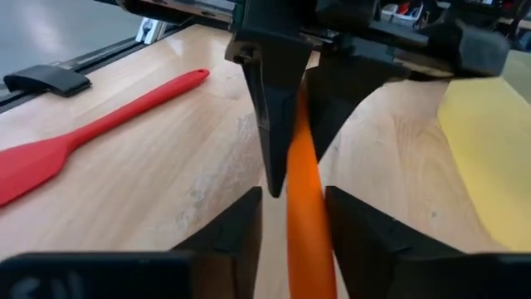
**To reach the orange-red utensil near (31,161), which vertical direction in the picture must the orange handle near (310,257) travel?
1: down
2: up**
2: up

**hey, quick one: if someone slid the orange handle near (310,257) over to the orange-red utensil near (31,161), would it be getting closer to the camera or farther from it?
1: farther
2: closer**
1: farther

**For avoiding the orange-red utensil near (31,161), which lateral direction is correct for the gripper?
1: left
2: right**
2: right

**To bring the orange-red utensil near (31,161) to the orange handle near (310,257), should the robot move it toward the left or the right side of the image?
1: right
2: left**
1: right

